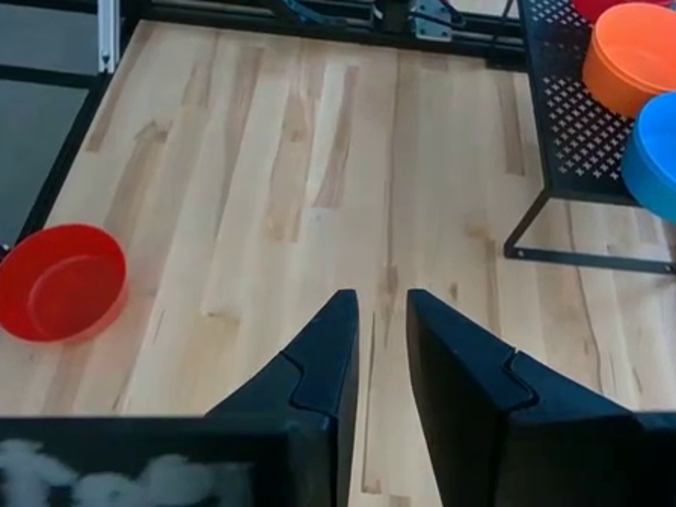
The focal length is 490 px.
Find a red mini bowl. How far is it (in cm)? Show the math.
Pixel: (58, 288)
Opposite edges: (58, 227), (58, 341)
Size in pixels = 341 − 227 = 114 px
Physical size ≈ 11.0 cm
Distance from the camera = focal length × physical size / size in pixels = 490 × 11.0 / 114 = 47.3 cm
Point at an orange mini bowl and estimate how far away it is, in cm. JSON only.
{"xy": [655, 55], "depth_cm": 48.0}
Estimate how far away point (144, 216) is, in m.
0.54
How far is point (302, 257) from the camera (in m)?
0.53
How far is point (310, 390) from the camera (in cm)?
6.4
